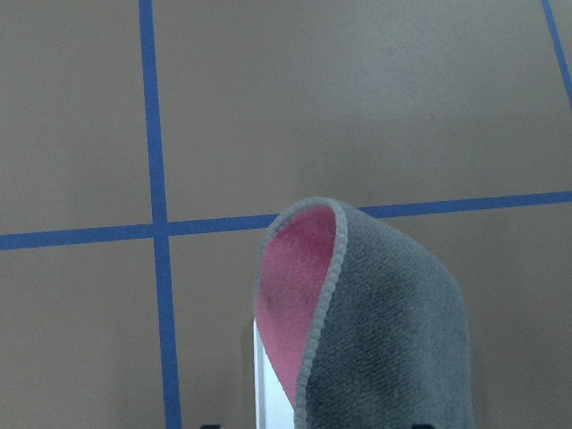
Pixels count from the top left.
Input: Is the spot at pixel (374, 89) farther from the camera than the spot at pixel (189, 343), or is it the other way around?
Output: the spot at pixel (374, 89)
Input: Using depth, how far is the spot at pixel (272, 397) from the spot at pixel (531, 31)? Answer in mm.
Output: 426 mm
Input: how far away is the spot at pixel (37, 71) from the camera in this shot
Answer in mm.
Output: 296 mm
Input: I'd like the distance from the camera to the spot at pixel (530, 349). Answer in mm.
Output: 342 mm
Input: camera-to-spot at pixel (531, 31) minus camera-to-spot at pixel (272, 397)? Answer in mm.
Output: 134 mm
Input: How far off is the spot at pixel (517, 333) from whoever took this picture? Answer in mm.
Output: 342 mm
